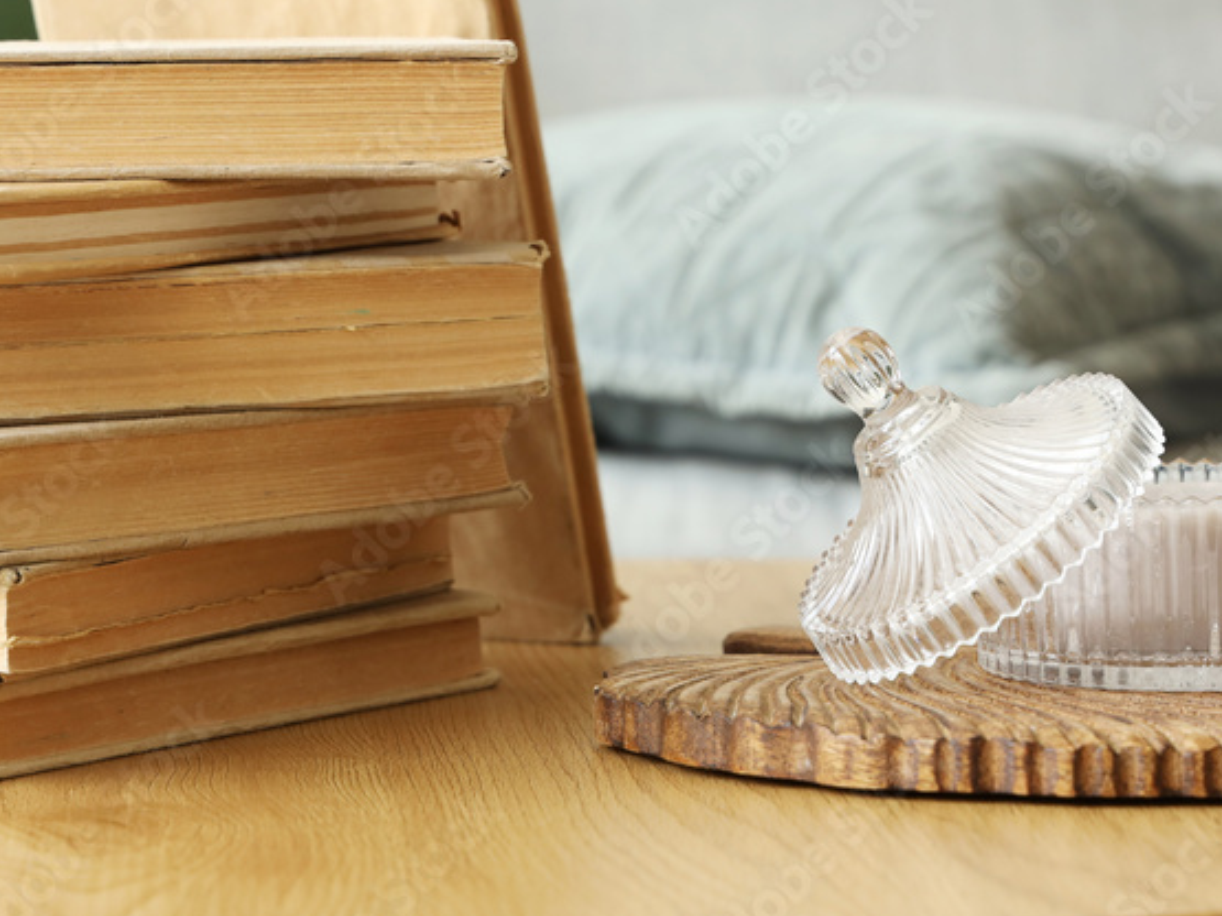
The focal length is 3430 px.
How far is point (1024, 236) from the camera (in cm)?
129.0
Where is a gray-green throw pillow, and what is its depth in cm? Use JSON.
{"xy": [952, 265], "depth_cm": 127.2}
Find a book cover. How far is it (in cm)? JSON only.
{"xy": [509, 208], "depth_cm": 91.8}
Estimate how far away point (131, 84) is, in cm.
77.8
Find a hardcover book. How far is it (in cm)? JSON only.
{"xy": [14, 483], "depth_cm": 77.2}
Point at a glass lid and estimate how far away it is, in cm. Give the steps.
Pixel: (963, 505)
Edge pixels: (804, 624), (1126, 386)
Size in pixels = √((1126 - 804)² + (624 - 386)²) = 400 px
Actual size ≈ 8.9 cm
Distance = focal length × actual size / size in pixels = 3430 × 8.9 / 400 = 76.3 cm
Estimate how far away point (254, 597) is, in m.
0.83
